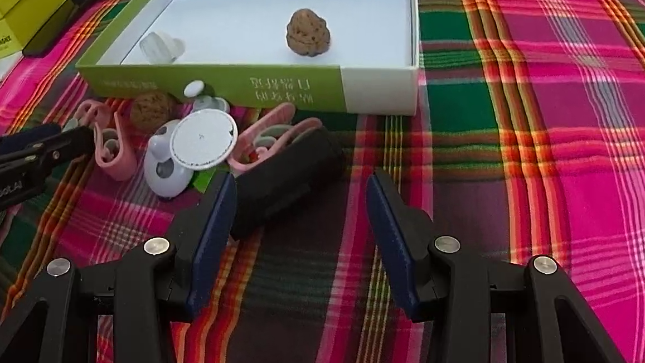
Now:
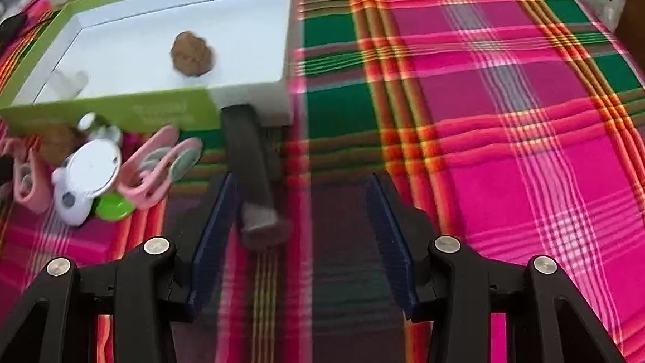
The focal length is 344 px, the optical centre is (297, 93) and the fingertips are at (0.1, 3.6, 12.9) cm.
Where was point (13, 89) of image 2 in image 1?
[97, 50]
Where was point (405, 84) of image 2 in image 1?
[519, 88]
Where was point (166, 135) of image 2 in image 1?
[285, 112]
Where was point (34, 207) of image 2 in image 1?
[117, 174]
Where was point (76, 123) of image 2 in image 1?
[180, 89]
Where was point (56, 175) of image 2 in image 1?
[153, 142]
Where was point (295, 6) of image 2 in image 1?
out of view
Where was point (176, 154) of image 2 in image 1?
[297, 133]
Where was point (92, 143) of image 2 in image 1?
[201, 112]
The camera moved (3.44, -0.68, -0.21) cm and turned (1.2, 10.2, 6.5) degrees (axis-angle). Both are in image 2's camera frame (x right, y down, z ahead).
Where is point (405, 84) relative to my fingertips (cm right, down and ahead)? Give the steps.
Match in image 1: (519, 88)
Lens distortion: too large to triangulate
Depth: about 19.2 cm
Right of the camera: about 6.2 cm
Down from the camera: about -0.5 cm
From the fingertips = (right, down, depth) - fingertips = (6.2, -0.5, 19.2) - (0.1, 3.6, 12.9) = (6.1, -4.1, 6.3) cm
Would closing now pinch that exact spot? no
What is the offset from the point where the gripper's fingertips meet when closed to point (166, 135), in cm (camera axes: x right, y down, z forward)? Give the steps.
Match in image 1: (285, 112)
Lens distortion: too large to triangulate
Depth: about 17.5 cm
Right of the camera: about -7.1 cm
Down from the camera: about 2.3 cm
From the fingertips = (right, down, depth) - fingertips = (-7.1, 2.3, 17.5) - (0.1, 3.6, 12.9) = (-7.2, -1.3, 4.6) cm
Would closing now pinch that exact spot? no
